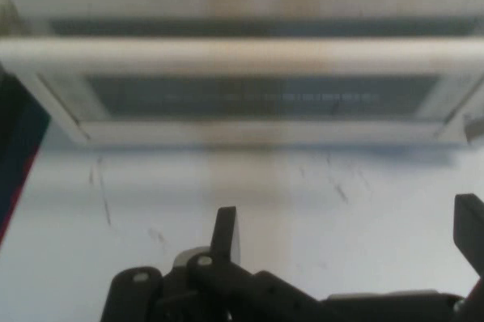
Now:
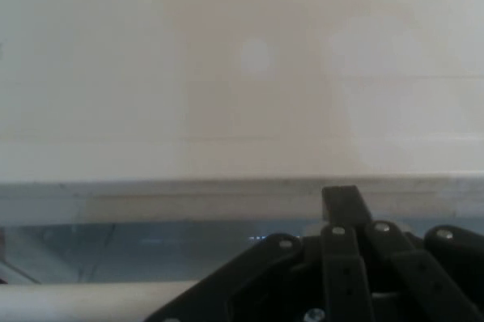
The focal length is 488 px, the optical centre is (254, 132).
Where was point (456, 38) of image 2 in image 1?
out of view
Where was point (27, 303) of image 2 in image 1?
[51, 50]
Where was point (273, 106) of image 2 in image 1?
out of view
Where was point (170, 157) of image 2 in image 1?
out of view
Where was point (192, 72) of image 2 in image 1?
out of view
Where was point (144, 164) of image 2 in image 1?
out of view
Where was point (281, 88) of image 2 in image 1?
out of view
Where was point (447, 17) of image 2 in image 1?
out of view
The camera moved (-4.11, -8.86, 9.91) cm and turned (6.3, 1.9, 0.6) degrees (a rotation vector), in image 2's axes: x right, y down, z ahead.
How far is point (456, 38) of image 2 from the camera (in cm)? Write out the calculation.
In image 1: out of view, so can't triangulate
Depth by eye ~ 26.9 cm
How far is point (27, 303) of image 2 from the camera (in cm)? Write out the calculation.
In image 1: (51, 50)
Lens distortion: small
With the camera's turn undone = (51, 50) rotated by (-6.3, -1.9, -0.6) degrees = (34, 106)
Shift in y = 106 - 303 = -197 px
Pixels from centre = 106 - 132 = -26 px
Depth = (focal length * move down - pixels from centre * move ahead) / shift = (488 * (-8.86) - (-26) * 9.91) / (-197) = (-4323.68 - (-257.66)) / (-197) = -4066.02 / (-197) = 20.6 cm
